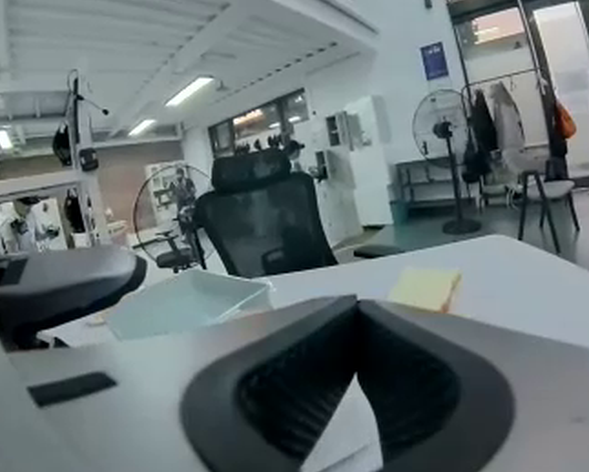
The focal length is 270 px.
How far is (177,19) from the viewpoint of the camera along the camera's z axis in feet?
7.140

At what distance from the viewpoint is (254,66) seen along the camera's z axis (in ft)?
12.457

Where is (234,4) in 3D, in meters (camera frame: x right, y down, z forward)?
(-0.636, -1.943, 1.868)

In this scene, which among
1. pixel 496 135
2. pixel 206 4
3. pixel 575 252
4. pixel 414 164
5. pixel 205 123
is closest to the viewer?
pixel 575 252

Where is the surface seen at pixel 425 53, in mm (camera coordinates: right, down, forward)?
(1584, -2225, 2613)

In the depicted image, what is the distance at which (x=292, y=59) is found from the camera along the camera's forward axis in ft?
12.225

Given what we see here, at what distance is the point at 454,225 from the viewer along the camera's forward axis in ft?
8.387

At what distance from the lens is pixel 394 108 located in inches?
124.45

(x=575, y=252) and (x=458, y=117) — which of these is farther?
(x=458, y=117)

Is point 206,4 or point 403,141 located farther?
point 403,141

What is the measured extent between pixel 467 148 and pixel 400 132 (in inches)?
37.74

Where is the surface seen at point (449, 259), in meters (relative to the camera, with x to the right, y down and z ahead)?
(0.325, 0.065, 0.538)

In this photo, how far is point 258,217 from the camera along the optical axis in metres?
1.177

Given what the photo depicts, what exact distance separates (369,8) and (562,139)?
3.081 metres

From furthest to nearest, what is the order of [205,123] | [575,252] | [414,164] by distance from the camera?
[205,123], [414,164], [575,252]

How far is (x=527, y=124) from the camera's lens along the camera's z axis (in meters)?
2.304

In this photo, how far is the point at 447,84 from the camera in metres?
2.589

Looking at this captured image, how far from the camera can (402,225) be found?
3159 millimetres

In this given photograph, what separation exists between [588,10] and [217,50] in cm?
473.7

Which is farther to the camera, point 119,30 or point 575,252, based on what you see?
point 119,30

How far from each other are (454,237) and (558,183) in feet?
3.498

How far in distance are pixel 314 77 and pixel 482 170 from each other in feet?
9.429

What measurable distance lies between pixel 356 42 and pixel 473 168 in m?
2.152
